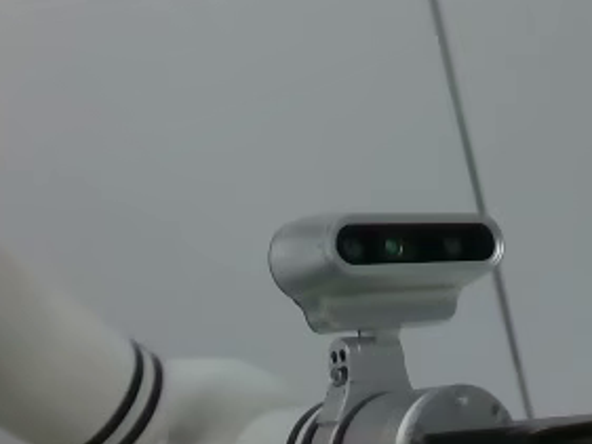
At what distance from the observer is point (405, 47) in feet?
2.758

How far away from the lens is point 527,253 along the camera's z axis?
84.7cm

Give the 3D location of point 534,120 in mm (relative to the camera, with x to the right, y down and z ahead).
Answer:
(159, -67, 840)

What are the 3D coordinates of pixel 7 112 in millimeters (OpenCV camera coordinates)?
(-185, -72, 858)

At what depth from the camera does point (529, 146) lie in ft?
2.762

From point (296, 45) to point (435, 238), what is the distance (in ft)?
1.148

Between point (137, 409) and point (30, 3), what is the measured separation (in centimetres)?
38.4

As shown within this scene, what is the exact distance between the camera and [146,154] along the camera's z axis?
85.7 cm

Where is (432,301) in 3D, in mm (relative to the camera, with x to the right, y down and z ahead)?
(57, 34, 536)

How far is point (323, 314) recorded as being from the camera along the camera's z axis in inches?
20.72

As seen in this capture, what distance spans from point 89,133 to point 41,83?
0.148 feet

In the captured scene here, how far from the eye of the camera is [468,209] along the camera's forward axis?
84.7 centimetres

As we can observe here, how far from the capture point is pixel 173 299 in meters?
0.864

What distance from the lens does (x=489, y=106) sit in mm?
841

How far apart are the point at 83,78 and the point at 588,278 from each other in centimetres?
36.0

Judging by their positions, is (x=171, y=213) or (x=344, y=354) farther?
(x=171, y=213)

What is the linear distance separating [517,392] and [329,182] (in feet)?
0.621

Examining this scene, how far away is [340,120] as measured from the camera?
2.785 ft

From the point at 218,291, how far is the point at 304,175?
9.5 cm

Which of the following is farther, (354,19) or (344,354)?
(354,19)
